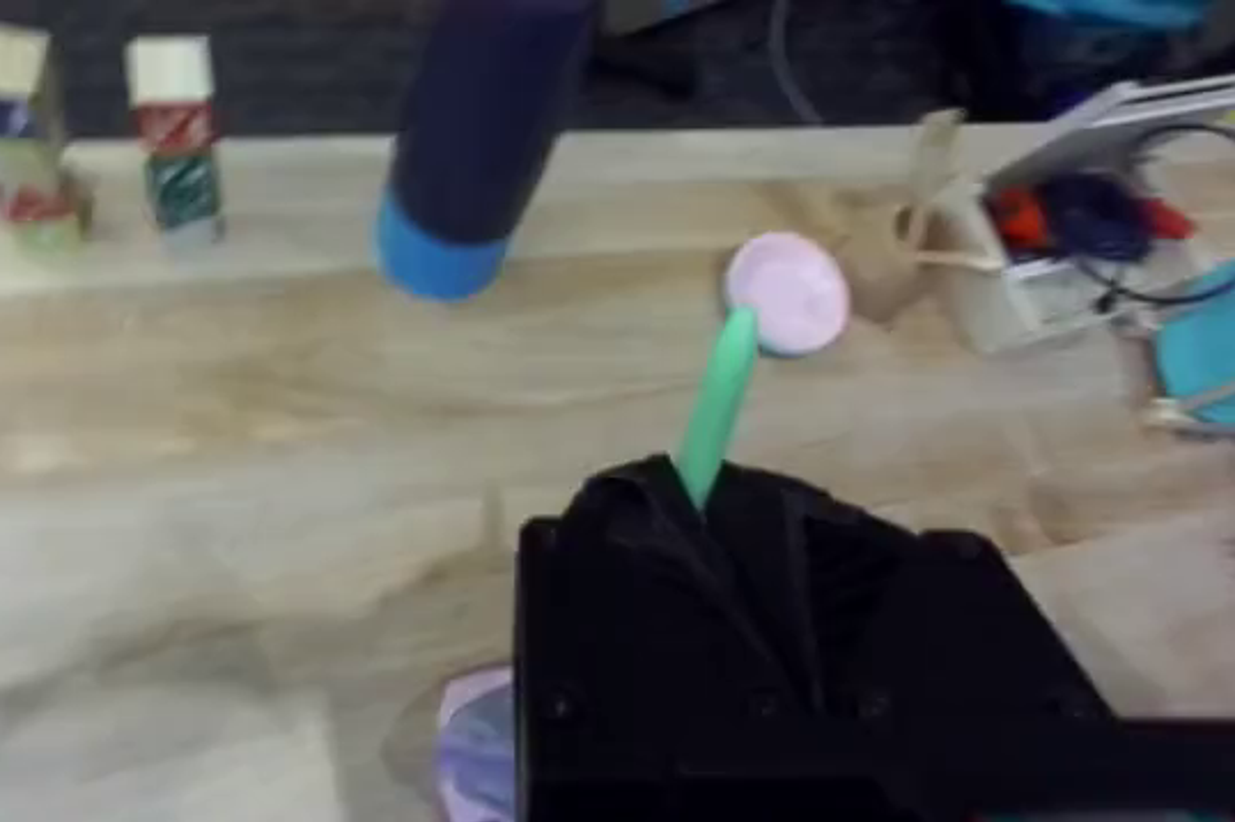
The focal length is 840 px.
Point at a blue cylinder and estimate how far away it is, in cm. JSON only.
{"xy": [496, 79], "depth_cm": 32.9}
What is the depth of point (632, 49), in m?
1.663
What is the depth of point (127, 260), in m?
0.437
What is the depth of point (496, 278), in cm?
48.8
